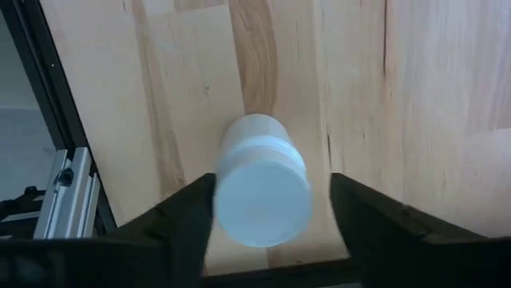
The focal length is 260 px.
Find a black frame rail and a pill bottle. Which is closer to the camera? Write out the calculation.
Black frame rail: at (60, 106), depth ≈ 14.9 cm
Pill bottle: at (262, 190), depth ≈ 9.3 cm
Compare the depths: 9.3 < 14.9
Answer: pill bottle
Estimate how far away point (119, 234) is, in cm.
6.0
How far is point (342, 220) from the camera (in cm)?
9.3
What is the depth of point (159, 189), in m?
0.161
